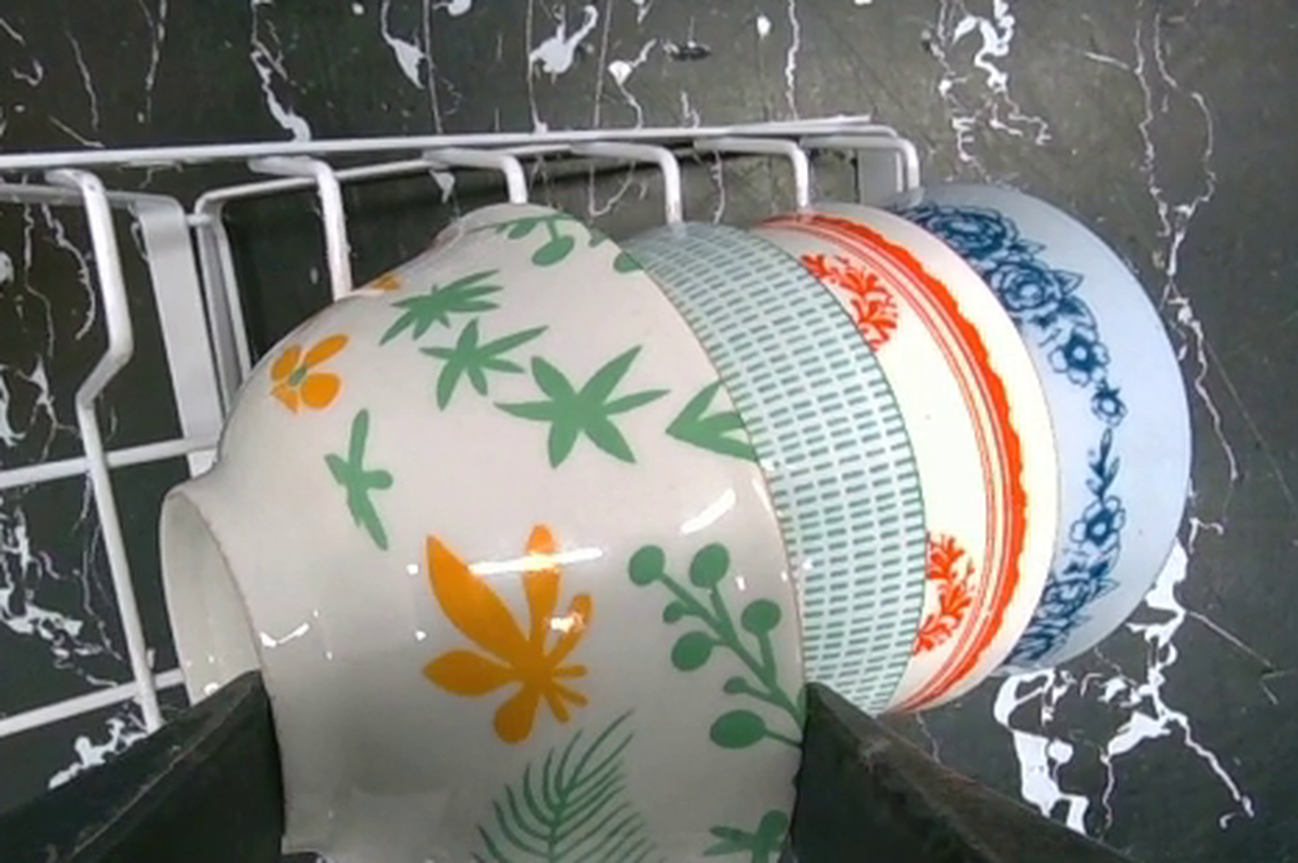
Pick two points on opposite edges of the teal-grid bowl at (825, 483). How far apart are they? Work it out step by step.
Physical size ≈ 8.5 cm
Edge pixels: (721, 227), (906, 666)
Size in the image = √((906 - 721)² + (666 - 227)²) = 476 px
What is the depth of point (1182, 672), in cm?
33.0
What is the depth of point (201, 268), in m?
0.31
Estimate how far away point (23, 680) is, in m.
0.37
